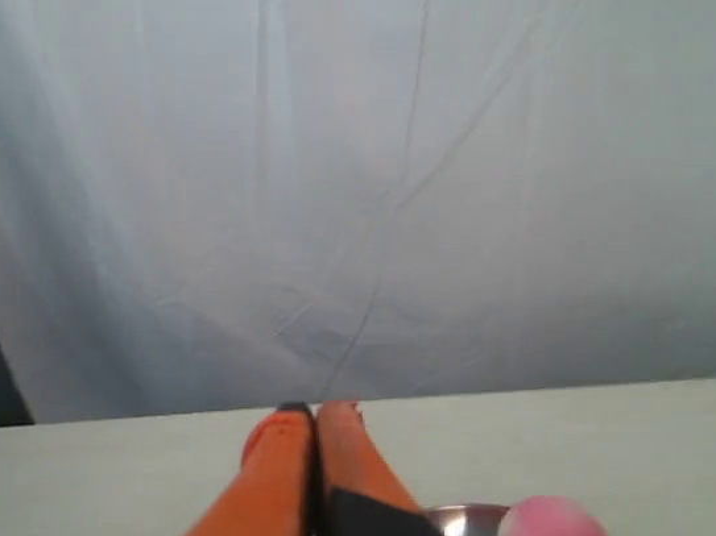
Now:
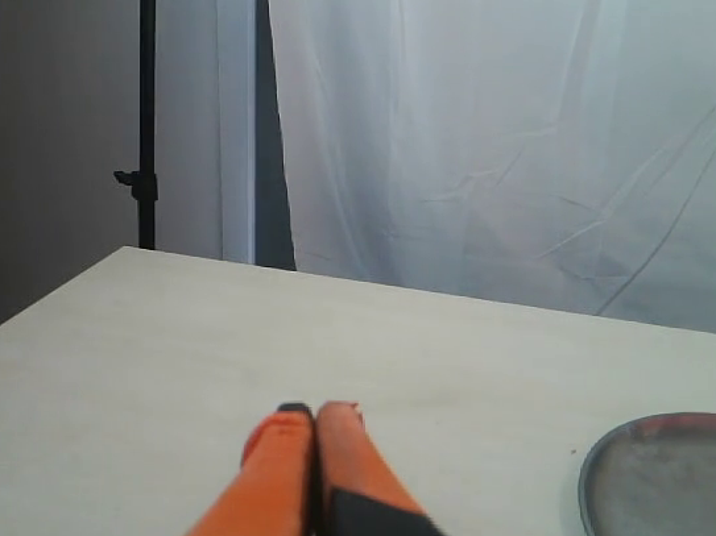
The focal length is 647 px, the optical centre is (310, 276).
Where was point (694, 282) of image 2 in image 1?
[401, 339]
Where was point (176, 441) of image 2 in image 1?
out of view
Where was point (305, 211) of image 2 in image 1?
[14, 336]
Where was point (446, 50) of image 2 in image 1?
[132, 163]
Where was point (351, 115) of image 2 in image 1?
[44, 233]
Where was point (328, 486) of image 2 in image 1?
on the gripper
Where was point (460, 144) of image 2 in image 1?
[169, 249]
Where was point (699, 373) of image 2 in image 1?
[409, 453]
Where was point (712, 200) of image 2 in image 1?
[401, 269]
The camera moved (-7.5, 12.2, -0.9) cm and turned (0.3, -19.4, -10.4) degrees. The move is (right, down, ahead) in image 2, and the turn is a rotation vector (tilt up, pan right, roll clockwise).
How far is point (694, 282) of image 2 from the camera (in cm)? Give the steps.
Match in image 1: (401, 339)
Lens distortion: small
Without the rotation = (401, 339) rotated by (-0.3, 19.4, 10.4) degrees = (629, 388)
Parallax in y = 388 - 282 = 106 px
Pixels from centre = 388 - 276 = 112 px
Depth = (focal length * move down - pixels from centre * move ahead) / parallax = (647 * 12.2 - 112 * (-0.9)) / 106 = (7893.4 - (-100.8)) / 106 = 7994.2 / 106 = 75.4 cm
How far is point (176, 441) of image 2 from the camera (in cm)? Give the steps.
Match in image 1: out of view, so can't triangulate
Depth by eye ≈ 45.0 cm
